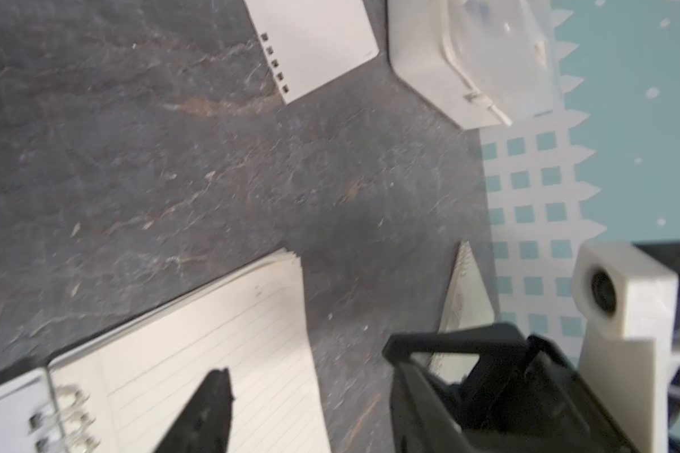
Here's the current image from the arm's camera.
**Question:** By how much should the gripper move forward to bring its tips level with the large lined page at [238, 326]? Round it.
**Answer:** Roughly 0.11 m

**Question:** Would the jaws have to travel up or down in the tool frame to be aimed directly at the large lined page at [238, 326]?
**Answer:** Down

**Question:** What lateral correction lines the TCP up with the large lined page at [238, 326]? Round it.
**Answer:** 0.04 m to the left

